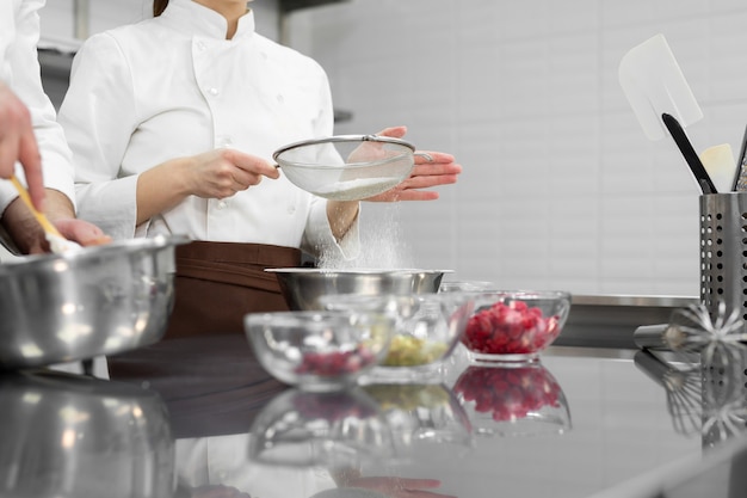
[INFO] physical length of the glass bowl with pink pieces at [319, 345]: 13 cm
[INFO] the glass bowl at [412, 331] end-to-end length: 14 cm
